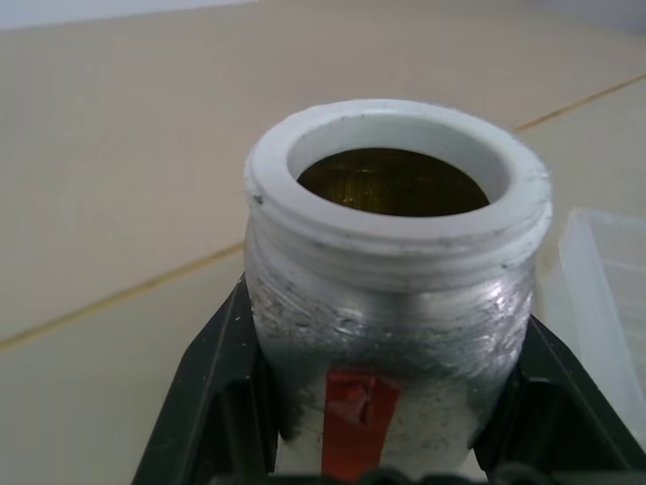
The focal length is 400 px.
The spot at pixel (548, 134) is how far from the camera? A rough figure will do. roughly 32 centimetres
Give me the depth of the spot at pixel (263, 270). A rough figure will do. roughly 6 centimetres
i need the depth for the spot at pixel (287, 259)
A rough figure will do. roughly 5 centimetres
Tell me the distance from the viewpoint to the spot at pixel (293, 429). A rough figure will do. roughly 7 centimetres
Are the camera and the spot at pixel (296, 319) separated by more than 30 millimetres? yes
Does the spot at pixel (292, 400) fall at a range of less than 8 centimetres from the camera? yes
